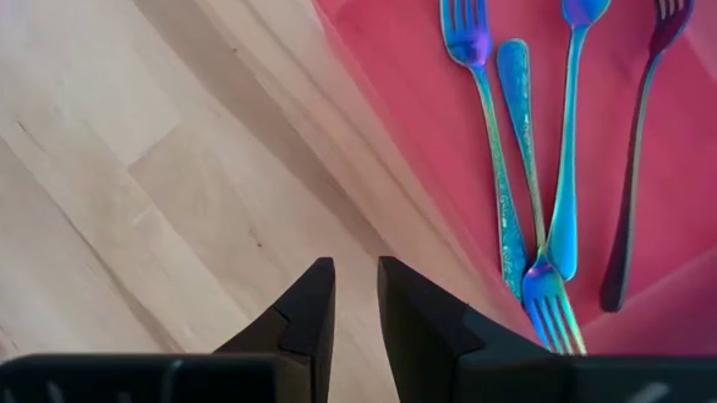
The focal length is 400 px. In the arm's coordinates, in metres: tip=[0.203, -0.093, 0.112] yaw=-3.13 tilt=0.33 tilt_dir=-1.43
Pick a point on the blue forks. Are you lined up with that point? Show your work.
Blue forks: pixel (501, 168)
Where the gripper would land: (351, 229)
Offset right in the image ≈ 0.084 m
Offset up in the image ≈ 0.035 m
Image right, in the arm's axes = (cos(yaw), sin(yaw)) = (cos(-3.13), sin(-3.13)) = (-1.000, -0.012)
Image up, in the arm's axes = (-sin(yaw), cos(yaw)) = (0.012, -1.000)
Move = offset right * image right + offset up * image up = 0.084 * (-1.000, -0.012) + 0.035 * (0.012, -1.000) = (-0.084, -0.036) m
Goal = tip + move = (0.203, -0.093) + (-0.084, -0.036) = (0.119, -0.129) m
Length of the move = sqrt((-0.084)^2 + (-0.036)^2) = 0.091 m
Lined up (within 0.02 m)? 0.091 >= 0.02, so no
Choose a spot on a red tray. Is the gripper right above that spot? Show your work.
Red tray: pixel (376, 30)
Where the gripper would land: (351, 229)
Offset right in the image ≈ 0.013 m
Offset up in the image ≈ 0.113 m
Image right, in the arm's axes = (cos(yaw), sin(yaw)) = (cos(-3.13), sin(-3.13)) = (-1.000, -0.012)
Image up, in the arm's axes = (-sin(yaw), cos(yaw)) = (0.012, -1.000)
Move = offset right * image right + offset up * image up = 0.013 * (-1.000, -0.012) + 0.113 * (0.012, -1.000) = (-0.012, -0.113) m
Goal = tip + move = (0.203, -0.093) + (-0.012, -0.113) = (0.191, -0.206) m
Length of the move = sqrt((-0.012)^2 + (-0.113)^2) = 0.114 m
Lined up (within 0.02 m)? 0.114 >= 0.02, so no
